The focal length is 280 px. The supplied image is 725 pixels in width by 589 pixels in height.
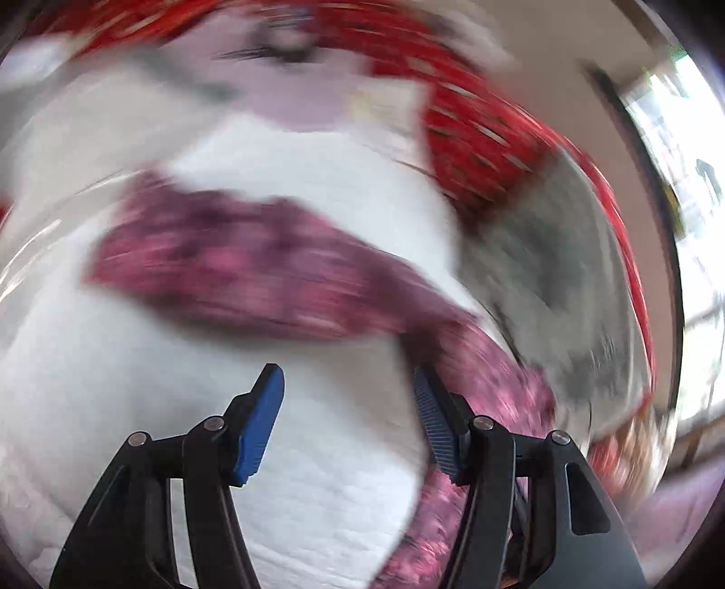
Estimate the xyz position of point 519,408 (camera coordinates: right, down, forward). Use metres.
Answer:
(0.243, 0.159, 0.322)

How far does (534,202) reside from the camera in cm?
31.4

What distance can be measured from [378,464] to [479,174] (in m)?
0.450

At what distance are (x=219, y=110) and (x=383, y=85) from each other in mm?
288

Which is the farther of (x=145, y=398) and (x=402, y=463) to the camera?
(x=402, y=463)

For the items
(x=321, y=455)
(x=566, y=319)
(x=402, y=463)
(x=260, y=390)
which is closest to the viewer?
(x=260, y=390)

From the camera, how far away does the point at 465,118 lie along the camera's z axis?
36.7cm

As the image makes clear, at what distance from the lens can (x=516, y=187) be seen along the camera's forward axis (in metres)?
0.366

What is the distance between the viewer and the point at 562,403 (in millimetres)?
390

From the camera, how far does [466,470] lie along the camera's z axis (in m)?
0.062

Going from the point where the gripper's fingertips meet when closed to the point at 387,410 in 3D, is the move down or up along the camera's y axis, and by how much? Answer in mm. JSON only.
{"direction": "down", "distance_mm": 56}

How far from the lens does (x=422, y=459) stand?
0.212 meters

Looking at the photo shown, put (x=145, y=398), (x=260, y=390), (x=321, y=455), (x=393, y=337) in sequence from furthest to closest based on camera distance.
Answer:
1. (x=393, y=337)
2. (x=321, y=455)
3. (x=145, y=398)
4. (x=260, y=390)

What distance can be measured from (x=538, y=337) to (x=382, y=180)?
0.325 metres

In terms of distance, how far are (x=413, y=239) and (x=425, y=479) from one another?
10.26 inches

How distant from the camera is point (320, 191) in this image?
25.6cm

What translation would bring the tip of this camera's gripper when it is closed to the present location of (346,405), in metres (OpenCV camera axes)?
(-0.002, 0.043, 0.060)

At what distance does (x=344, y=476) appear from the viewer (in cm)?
16.8

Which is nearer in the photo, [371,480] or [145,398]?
[145,398]

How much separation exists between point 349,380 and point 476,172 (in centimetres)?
40.6

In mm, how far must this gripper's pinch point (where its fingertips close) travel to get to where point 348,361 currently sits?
75

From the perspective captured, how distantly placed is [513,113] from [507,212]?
207 millimetres

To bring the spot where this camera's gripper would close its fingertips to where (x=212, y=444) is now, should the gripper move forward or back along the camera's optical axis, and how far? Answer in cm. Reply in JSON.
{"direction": "back", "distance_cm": 6.9}

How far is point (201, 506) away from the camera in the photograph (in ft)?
0.135

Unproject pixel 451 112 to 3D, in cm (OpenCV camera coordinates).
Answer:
(17.0, -30.9, 36.9)

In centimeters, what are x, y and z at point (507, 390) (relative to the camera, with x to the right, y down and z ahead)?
(20.3, 12.0, 30.4)

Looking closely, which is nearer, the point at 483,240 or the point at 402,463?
the point at 402,463
